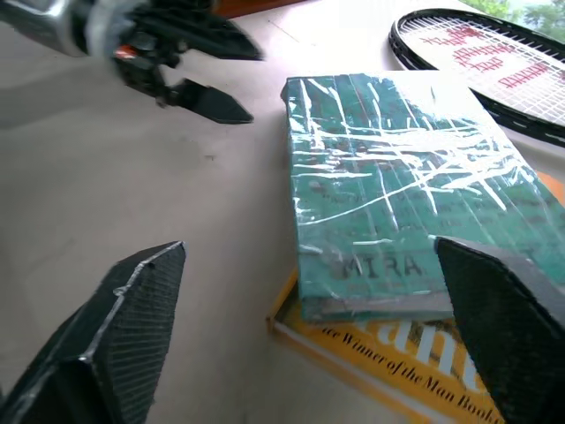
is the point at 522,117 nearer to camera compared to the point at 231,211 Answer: Nope
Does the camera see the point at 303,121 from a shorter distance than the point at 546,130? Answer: Yep
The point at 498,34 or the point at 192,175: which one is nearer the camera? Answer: The point at 192,175
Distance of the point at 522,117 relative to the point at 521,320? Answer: 0.340 m
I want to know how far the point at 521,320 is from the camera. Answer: 0.064 m
